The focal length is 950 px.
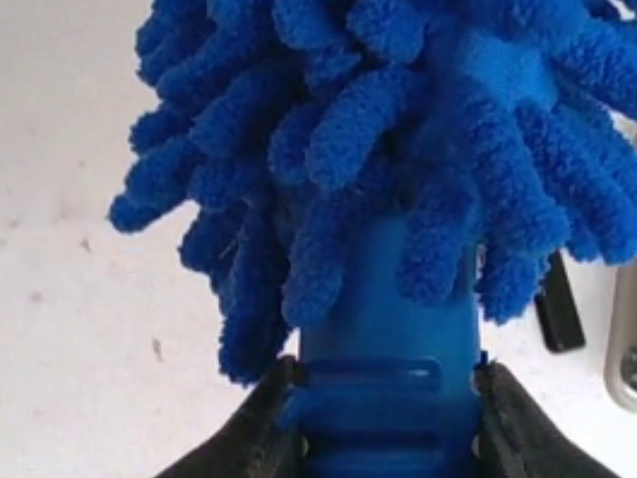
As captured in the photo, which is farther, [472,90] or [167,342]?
[167,342]

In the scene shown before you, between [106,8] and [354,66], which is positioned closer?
[354,66]

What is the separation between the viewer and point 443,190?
111mm

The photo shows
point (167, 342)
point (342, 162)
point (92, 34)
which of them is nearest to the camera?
point (342, 162)

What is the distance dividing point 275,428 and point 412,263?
26mm

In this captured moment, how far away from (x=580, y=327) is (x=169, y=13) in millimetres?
392

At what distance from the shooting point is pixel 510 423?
0.11 meters

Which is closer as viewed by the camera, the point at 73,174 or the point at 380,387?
the point at 380,387

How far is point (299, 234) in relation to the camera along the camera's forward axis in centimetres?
11.8

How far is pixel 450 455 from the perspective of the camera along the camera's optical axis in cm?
11.6

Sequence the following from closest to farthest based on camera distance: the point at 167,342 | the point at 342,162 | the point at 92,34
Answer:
the point at 342,162
the point at 167,342
the point at 92,34

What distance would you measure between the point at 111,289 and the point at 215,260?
344mm

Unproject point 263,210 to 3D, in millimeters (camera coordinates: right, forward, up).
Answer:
(-7, 127, 4)

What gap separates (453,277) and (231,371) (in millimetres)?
37

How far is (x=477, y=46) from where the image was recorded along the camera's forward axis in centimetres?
11.1

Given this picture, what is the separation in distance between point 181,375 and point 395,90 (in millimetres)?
370

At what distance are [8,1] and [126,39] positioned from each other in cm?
6.2

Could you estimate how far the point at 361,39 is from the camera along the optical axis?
0.366 ft

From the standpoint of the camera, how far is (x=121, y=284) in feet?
1.55

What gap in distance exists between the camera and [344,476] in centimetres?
11.5

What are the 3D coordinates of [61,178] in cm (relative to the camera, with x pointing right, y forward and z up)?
(-12.7, 48.3, 3.0)

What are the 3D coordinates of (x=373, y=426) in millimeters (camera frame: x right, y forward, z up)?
(7, 116, -23)

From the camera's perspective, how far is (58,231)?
47.6 cm
